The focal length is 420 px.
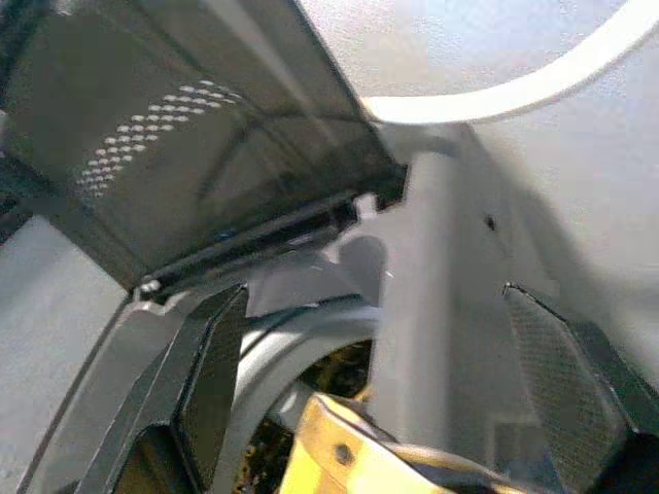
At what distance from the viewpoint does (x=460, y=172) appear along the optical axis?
10.78 inches

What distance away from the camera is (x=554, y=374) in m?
0.09

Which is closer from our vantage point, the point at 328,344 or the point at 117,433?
the point at 117,433

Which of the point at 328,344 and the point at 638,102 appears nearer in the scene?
the point at 638,102

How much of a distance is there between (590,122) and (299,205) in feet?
0.90

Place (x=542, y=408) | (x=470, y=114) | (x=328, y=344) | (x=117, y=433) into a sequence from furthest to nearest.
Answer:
(x=328, y=344)
(x=470, y=114)
(x=542, y=408)
(x=117, y=433)

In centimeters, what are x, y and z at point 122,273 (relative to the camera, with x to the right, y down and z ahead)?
(-26.8, 3.9, 53.8)

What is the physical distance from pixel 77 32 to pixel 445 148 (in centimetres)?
27.4

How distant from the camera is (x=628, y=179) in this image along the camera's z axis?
401mm

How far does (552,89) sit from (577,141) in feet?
0.70

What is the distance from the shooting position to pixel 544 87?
216 millimetres

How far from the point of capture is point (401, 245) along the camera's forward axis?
0.25 meters

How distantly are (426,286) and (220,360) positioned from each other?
5.58 inches

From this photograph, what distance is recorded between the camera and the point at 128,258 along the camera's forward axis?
511mm

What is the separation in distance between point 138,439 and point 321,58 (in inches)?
9.55

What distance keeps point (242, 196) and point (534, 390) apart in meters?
0.32

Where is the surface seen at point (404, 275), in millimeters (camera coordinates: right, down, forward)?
(41, 18, 225)

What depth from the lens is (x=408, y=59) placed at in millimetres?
372

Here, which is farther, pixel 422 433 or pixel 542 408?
pixel 422 433

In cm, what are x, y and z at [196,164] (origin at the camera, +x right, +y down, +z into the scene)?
(-11.9, -7.1, 37.4)

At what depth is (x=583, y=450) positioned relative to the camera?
3.04 inches

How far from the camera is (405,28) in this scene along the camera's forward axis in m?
0.36

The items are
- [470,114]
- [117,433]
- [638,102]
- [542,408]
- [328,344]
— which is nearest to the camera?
[117,433]
